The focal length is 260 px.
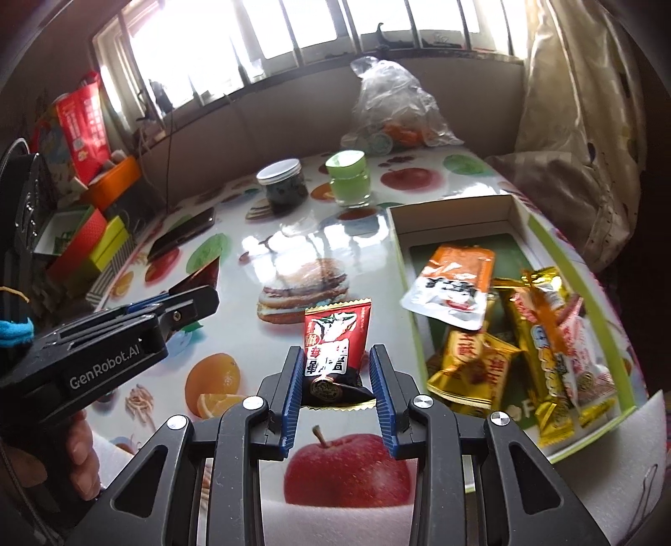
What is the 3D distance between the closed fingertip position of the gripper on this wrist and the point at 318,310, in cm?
2.9

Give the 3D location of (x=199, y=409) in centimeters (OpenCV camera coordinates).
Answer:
(-11.9, 10.8, 18.6)

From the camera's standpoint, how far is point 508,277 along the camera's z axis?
0.20 metres

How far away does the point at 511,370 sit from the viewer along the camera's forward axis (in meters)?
0.14

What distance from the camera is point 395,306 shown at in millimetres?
212

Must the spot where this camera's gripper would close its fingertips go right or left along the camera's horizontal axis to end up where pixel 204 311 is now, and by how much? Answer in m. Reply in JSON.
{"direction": "left", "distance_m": 0.078}

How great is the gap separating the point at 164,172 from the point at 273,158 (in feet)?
1.08

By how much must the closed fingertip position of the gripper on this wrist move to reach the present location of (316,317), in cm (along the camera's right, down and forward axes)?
(-1.1, -1.9, 1.0)

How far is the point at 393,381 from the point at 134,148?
88.5cm

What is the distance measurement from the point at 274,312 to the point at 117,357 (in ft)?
0.60

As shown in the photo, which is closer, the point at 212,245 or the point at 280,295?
the point at 280,295

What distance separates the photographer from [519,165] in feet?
1.45

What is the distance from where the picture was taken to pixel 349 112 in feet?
1.65

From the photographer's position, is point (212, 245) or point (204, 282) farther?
point (212, 245)

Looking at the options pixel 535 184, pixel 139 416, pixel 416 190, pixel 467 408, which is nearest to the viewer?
pixel 467 408

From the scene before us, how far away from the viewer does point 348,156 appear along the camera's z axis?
315 mm

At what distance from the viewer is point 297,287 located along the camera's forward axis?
257 millimetres

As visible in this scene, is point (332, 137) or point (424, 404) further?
point (332, 137)

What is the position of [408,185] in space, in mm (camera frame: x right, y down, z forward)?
(108, -147, 348)

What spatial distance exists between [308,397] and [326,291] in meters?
0.14

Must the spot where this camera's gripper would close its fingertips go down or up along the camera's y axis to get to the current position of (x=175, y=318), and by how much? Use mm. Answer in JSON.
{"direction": "up", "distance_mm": 20}

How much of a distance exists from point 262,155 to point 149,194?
0.38m

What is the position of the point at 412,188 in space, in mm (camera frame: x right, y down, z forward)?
(112, -139, 339)

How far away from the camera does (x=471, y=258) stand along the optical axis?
0.651ft

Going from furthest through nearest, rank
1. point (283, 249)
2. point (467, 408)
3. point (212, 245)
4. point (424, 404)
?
point (212, 245) > point (283, 249) > point (467, 408) > point (424, 404)

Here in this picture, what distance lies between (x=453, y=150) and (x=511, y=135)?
0.29 metres

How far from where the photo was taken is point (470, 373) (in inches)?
4.84
